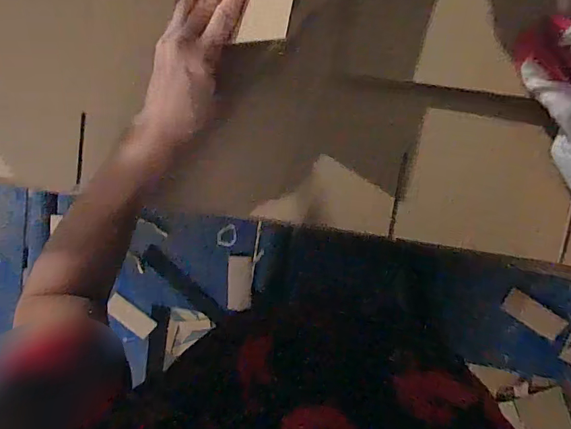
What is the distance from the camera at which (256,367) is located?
585mm

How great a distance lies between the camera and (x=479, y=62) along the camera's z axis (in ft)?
1.169

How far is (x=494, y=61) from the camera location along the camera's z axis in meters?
0.352

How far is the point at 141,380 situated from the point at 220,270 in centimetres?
22.5

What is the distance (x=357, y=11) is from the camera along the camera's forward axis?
0.371 meters

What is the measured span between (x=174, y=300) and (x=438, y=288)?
0.392m

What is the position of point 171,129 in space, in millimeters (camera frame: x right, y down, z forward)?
(-101, -74, 346)

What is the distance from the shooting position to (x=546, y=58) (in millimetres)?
335

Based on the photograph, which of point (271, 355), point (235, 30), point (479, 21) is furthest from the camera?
point (271, 355)

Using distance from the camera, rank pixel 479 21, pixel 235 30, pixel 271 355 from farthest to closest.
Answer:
pixel 271 355 → pixel 479 21 → pixel 235 30

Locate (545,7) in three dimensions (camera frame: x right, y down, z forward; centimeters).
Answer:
(21.4, -17.1, 34.2)

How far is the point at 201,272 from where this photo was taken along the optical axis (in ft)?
1.987

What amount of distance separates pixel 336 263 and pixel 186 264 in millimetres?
227

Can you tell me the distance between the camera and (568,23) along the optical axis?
33.3 centimetres

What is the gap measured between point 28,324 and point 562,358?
0.655 m

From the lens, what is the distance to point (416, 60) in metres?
0.367

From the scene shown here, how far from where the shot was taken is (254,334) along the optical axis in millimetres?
594

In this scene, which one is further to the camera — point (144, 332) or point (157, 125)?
point (144, 332)

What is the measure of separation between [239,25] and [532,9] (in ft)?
0.803

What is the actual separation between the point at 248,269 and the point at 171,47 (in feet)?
1.166

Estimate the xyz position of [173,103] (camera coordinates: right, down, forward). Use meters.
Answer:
(-0.096, -0.094, 0.337)

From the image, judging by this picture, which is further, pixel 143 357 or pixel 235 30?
pixel 143 357
